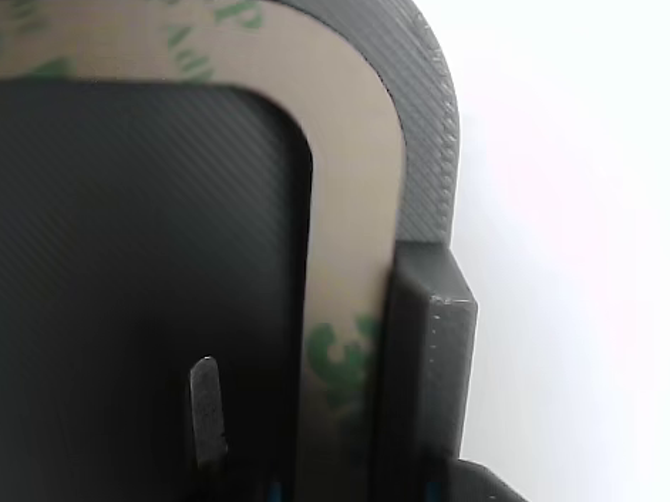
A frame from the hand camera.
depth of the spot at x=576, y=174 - 18.3 cm
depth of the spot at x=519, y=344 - 19.4 cm
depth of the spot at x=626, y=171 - 18.3 cm
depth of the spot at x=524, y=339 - 19.3 cm
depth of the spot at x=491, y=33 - 17.4 cm
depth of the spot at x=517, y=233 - 18.6 cm
